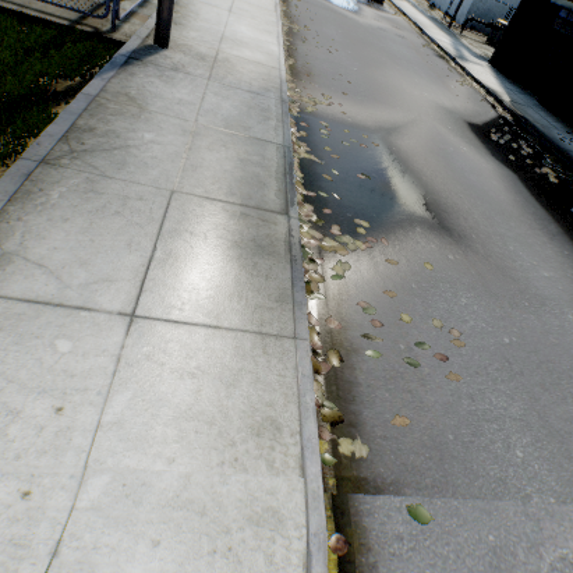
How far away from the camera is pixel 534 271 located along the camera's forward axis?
6444mm

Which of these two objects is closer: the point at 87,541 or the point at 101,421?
the point at 87,541

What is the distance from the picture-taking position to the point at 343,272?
202 inches

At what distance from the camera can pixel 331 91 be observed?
32.3 feet

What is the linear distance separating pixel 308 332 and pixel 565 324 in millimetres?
3798

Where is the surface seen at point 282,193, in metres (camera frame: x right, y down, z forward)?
(-0.04, -1.22, 5.65)

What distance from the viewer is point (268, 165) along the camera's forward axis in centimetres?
608

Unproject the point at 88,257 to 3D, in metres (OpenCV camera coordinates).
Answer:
(-1.69, -0.28, 4.01)

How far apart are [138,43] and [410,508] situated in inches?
331

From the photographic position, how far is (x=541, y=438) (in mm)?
4189

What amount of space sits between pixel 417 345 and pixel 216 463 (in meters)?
2.42

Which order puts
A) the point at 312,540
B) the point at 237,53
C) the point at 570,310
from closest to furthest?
the point at 312,540 < the point at 570,310 < the point at 237,53

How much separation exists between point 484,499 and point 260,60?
9003 mm

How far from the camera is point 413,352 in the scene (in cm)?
454

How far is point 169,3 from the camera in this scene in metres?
7.64

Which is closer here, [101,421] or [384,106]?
[101,421]

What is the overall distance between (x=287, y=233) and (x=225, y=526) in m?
3.02

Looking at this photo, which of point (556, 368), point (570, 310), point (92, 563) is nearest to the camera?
point (92, 563)

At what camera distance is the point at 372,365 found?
4267mm

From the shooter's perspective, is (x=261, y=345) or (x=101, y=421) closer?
(x=101, y=421)

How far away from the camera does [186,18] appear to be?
999cm

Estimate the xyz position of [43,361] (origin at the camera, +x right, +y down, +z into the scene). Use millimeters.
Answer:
(-1622, 484, 3247)

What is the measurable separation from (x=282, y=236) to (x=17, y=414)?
2.90 meters
